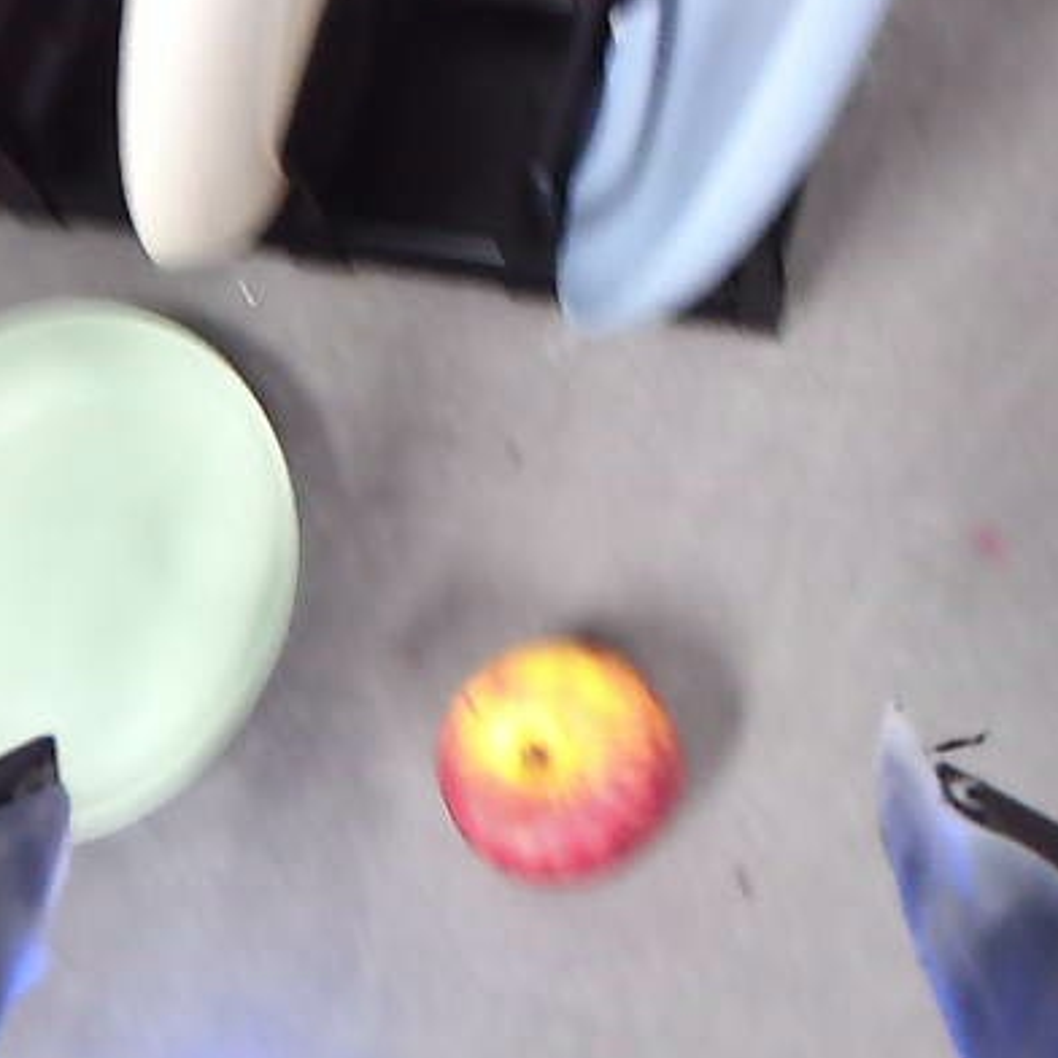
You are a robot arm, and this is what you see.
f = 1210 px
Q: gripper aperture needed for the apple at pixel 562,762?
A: 6.8 cm
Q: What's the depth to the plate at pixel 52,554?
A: 47.0 cm
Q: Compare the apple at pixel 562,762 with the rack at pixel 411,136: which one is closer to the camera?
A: The apple
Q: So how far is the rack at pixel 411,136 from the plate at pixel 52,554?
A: 21.1 cm
